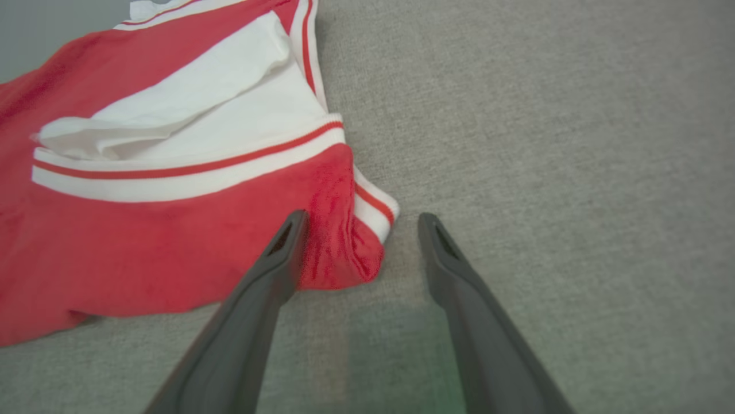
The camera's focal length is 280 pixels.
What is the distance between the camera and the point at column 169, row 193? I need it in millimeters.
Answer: 122 mm
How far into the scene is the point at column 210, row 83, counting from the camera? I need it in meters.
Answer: 0.144 m
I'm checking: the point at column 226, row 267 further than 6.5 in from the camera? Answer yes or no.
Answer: No
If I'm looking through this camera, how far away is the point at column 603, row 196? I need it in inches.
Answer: 4.0 in
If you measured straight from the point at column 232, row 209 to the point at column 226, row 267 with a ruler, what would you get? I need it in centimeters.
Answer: 2.3 cm
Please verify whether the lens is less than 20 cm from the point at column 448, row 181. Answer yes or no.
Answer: Yes
